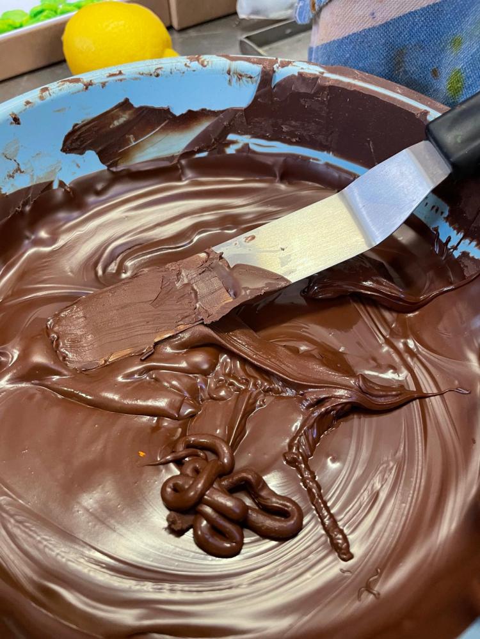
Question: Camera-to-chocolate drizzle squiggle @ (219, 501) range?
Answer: 22.4 cm, roughly.

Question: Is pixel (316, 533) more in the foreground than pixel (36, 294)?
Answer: yes

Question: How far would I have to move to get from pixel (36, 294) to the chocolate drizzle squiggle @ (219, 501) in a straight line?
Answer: Looks like 13.1 cm.

